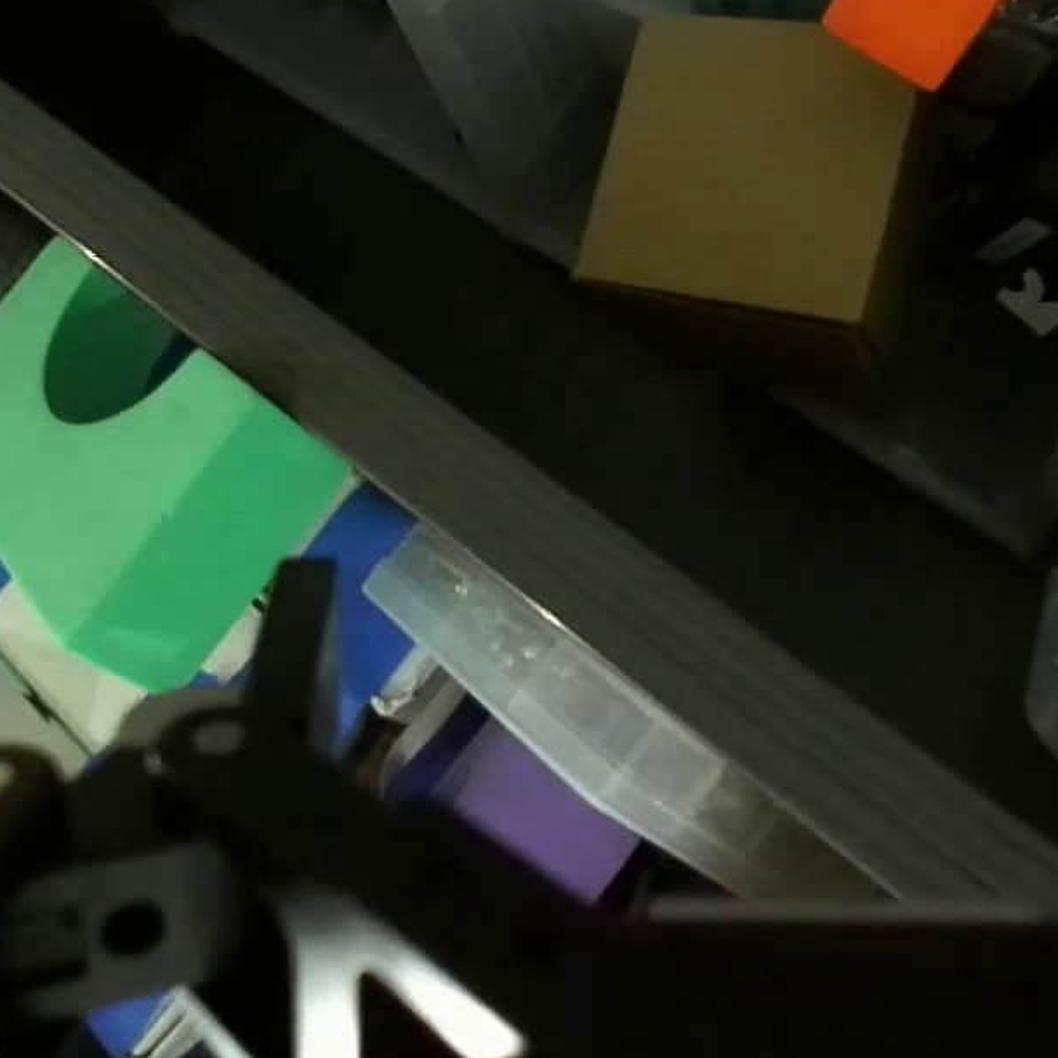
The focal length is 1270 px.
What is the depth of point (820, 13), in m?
0.44
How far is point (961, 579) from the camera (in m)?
0.57
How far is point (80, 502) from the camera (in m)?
0.32
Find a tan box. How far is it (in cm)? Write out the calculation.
Position in the image: (767, 204)
Edge pixels: (611, 146), (921, 246)
Span in the image = √((921 − 611)² + (246 − 146)²) = 326 px
Physical span ≈ 11.2 cm
Depth = focal length × physical span ÷ span in the image = 1270 × 11.2 ÷ 326 = 43.6 cm
